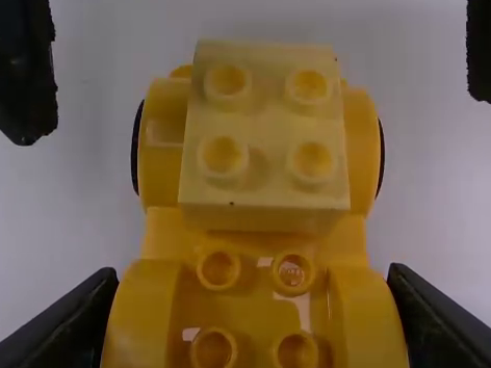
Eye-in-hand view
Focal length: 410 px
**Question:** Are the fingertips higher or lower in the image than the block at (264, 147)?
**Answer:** lower

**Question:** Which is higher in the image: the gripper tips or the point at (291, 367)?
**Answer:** the gripper tips

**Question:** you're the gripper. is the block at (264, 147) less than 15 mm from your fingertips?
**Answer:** no

